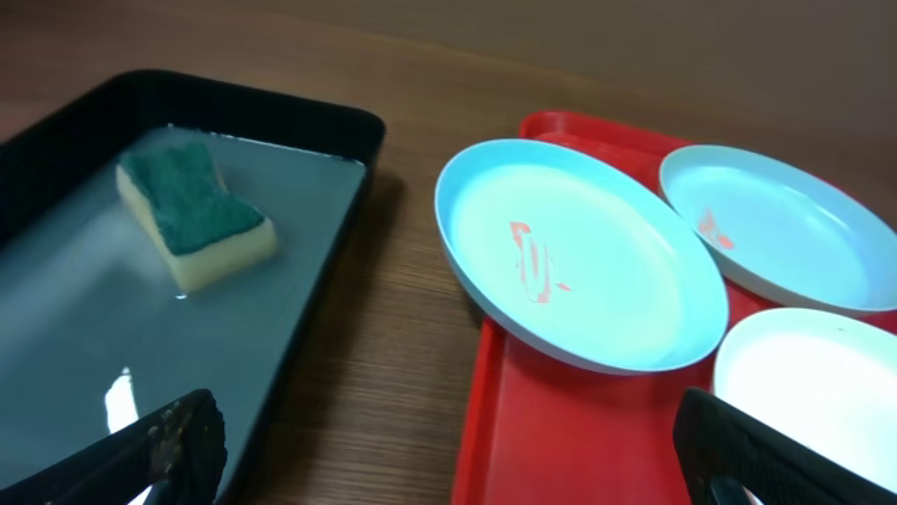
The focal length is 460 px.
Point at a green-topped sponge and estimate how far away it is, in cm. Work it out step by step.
Location: (210, 232)
Edges: (150, 236), (225, 187)
Apparent size = √((225 − 150)² + (236 − 187)²) = 90 px
Physical size ≈ 4.5 cm
Distance from the camera = focal length × physical size ÷ apparent size = 460 × 4.5 ÷ 90 = 23.0 cm
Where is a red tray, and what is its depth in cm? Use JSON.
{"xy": [568, 427], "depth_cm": 21.5}
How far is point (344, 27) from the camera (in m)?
0.529
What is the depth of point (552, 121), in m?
0.415
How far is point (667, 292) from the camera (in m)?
0.280
